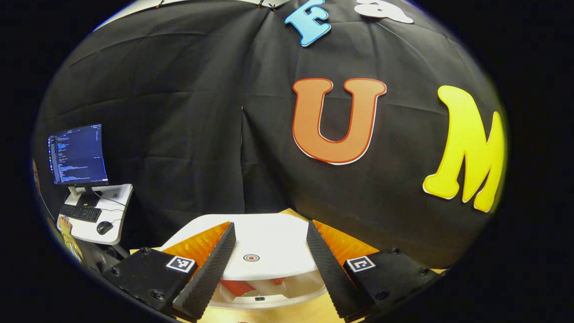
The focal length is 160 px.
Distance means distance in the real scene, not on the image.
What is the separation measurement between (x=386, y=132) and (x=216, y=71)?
27.74 inches

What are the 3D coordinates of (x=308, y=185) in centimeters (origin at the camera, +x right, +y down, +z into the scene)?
(7.2, 9.2, 52.7)

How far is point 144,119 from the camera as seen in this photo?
497mm

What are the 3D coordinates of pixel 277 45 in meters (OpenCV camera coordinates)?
(-0.026, -0.556, 0.500)

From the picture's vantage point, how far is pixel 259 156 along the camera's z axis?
69.2 centimetres

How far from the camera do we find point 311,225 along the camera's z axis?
14.2cm

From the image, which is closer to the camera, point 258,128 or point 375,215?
point 375,215

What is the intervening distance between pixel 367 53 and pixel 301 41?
0.886 ft

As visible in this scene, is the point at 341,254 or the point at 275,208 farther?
the point at 275,208

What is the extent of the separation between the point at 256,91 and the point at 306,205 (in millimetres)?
557

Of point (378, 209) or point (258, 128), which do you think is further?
point (258, 128)

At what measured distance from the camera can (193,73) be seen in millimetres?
516

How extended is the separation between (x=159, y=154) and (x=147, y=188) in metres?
0.261

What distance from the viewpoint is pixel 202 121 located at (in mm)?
617

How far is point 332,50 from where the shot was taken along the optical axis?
1.220 ft

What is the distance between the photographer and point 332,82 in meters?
0.404

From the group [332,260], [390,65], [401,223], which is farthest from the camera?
[401,223]

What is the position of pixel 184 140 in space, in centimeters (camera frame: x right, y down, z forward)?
(-47.0, -10.9, 61.9)

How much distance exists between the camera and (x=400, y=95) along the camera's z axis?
28.3cm

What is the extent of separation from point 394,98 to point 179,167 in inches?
35.30

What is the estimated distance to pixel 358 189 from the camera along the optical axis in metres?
0.409

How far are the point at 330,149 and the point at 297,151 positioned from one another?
125 mm

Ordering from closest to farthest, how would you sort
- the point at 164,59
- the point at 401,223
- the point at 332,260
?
the point at 332,260
the point at 401,223
the point at 164,59
